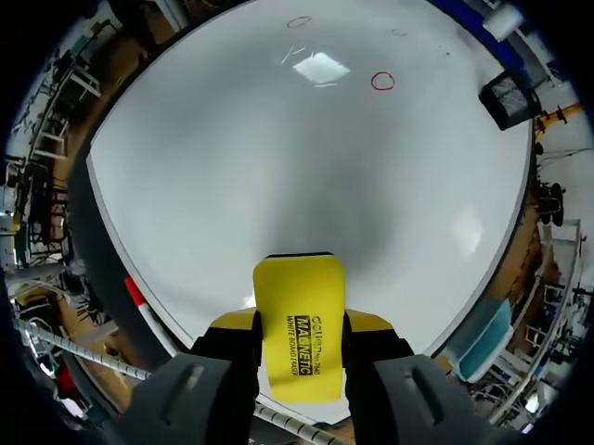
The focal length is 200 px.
The camera sees the surface at column 434, row 147 at a depth of 6 in.
Seen from the camera, the surface at column 388, row 220 lies at a depth of 6 in.
In camera coordinates, the surface at column 386, row 303 has a depth of 6 in.
As the crow flies, the surface at column 192, row 82 to the surface at column 434, row 147 is 11 in.
